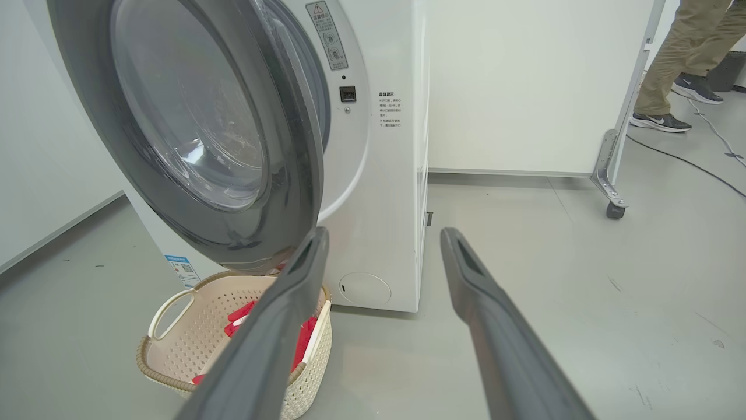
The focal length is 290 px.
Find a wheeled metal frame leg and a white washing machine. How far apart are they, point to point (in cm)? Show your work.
Wheeled metal frame leg: at (599, 178), depth ≈ 91.8 cm
White washing machine: at (254, 97), depth ≈ 24.5 cm
Difference across the image ≈ 84.4 cm
Depth difference = 91.8 − 24.5 = 67.3 cm
Distance = √(difference across the image² + depth difference²) = √(84.4² + 67.3²) = 107.9 cm
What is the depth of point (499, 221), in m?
0.881
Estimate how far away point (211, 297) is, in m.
0.558
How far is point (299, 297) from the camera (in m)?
0.078
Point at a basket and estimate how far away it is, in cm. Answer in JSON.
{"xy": [177, 353], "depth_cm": 48.1}
